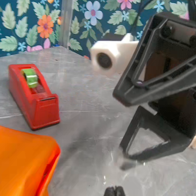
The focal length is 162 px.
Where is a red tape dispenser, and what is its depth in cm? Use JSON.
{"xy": [34, 98], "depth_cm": 30.4}
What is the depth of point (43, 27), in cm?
66.8
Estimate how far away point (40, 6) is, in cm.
62.2
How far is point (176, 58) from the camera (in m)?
0.123
